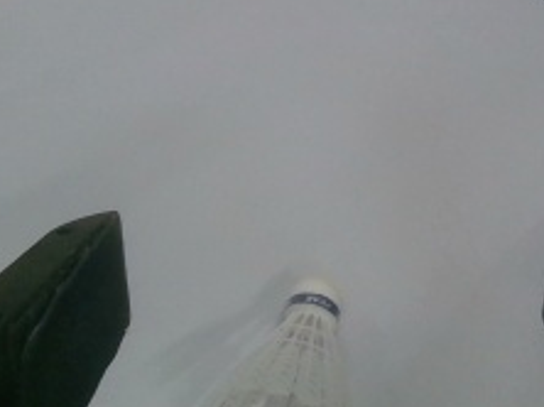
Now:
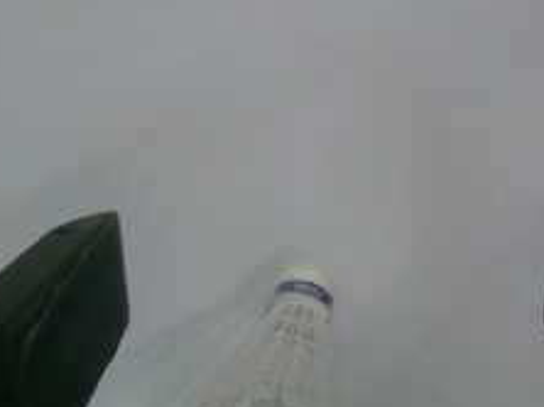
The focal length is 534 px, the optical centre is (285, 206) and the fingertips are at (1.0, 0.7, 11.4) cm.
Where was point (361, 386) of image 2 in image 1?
[366, 388]
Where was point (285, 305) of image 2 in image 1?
[297, 315]
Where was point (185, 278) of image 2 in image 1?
[205, 289]
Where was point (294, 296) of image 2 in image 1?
[304, 307]
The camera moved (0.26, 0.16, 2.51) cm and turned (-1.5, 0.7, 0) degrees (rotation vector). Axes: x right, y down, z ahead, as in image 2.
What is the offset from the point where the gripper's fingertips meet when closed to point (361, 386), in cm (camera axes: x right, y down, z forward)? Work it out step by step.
In image 1: (366, 388)
Lens distortion: small
With the camera's turn undone = (366, 388) rotated by (1.5, -0.7, 0) degrees = (359, 372)
Parallax in y = 372 - 386 = -14 px
Pixels from centre = 372 - 206 = 166 px
Depth = (focal length * move down - pixels from centre * move ahead) / parallax = (534 * 0.16 - 166 * 2.51) / (-14) = (85.44 - 416.66) / (-14) = -331.22 / (-14) = 23.7 cm
Right of the camera = (x - centre x) * depth / focal length = (361 - 285) * 23.7 / 534 = 3.4 cm
Down from the camera = (y - centre y) * depth / focal length = (386 - 206) * 23.7 / 534 = 8.0 cm
Offset = (right, down, depth) - fingertips = (3.4, 8.0, 23.7) - (1.0, 0.7, 11.4) = (2.4, 7.3, 12.3) cm
Would the fingertips close on that exact spot? no
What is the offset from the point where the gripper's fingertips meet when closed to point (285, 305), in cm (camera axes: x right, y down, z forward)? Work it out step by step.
In image 1: (297, 315)
Lens distortion: small
With the camera's turn undone = (297, 315) rotated by (1.5, -0.7, 0) degrees = (290, 300)
Parallax in x = 290 - 285 = 5 px, too small to triangulate
Depth ≈ 22.0 cm
Right of the camera = (x - centre x) * depth / focal length = (285 - 285) * 22.0 / 534 = 0.0 cm
Down from the camera = (y - centre y) * depth / focal length = (305 - 206) * 22.0 / 534 = 4.1 cm
Offset = (right, down, depth) - fingertips = (0.0, 4.1, 22.0) - (1.0, 0.7, 11.4) = (-1.0, 3.4, 10.6) cm
Would the fingertips close on that exact spot? no
